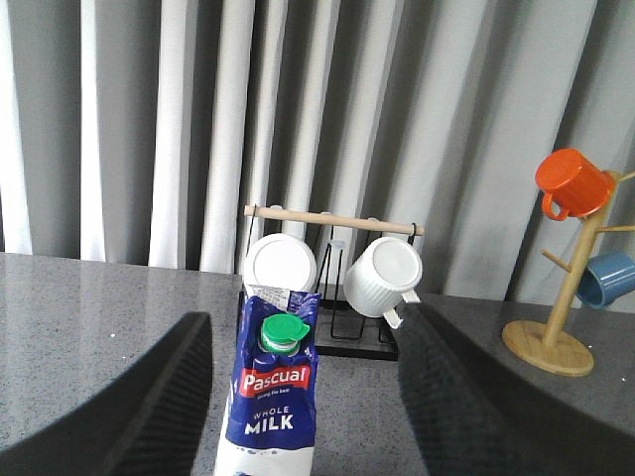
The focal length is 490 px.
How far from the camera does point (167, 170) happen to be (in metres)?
0.743

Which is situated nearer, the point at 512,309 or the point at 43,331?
the point at 43,331

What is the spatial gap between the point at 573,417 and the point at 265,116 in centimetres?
69.1

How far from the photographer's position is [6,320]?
0.616m

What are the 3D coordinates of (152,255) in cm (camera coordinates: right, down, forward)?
(-27.1, 6.4, 79.9)

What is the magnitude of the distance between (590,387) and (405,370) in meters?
0.708

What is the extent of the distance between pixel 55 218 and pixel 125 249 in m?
0.116

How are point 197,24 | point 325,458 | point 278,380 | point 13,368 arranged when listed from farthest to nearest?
point 197,24 → point 13,368 → point 325,458 → point 278,380

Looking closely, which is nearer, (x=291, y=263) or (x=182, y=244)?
(x=291, y=263)

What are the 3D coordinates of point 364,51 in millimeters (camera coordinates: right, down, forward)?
(69, -243, 718)

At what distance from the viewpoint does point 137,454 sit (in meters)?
0.070

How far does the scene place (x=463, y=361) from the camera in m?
0.088

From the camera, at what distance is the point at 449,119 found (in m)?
0.761

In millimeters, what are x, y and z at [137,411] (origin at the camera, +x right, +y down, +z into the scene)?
(-27, 29, 74)

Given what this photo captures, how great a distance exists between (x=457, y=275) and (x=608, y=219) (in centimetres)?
30.0

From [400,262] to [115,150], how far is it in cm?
45.3

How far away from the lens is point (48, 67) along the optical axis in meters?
0.706

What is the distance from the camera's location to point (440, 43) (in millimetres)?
726

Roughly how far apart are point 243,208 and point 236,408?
47.5 cm

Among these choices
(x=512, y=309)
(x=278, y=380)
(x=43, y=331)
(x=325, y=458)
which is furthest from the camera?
(x=512, y=309)

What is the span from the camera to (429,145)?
0.776 meters

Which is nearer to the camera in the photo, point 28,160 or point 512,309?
point 28,160

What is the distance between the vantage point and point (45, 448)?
6.5cm
